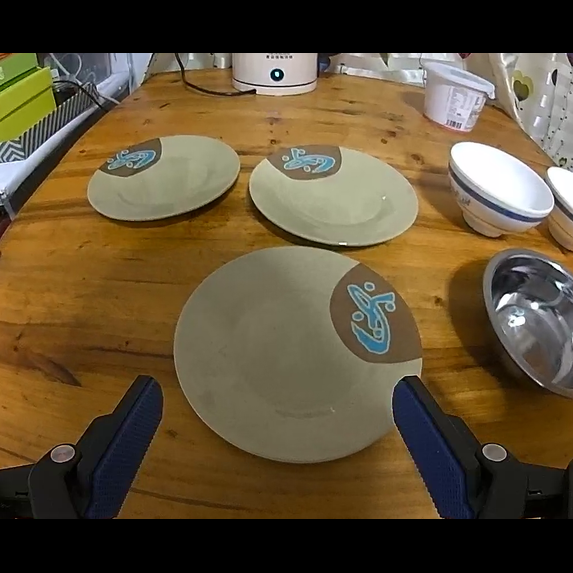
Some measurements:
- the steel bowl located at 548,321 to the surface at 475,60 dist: 667 millimetres
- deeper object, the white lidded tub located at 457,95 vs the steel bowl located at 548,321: the white lidded tub
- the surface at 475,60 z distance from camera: 579 millimetres
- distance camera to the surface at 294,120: 431 millimetres
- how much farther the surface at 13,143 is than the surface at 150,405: 253 millimetres
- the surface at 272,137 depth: 395 millimetres
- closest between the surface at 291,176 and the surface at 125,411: the surface at 125,411
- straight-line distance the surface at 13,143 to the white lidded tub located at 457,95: 643 millimetres
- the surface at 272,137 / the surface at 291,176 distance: 109 millimetres
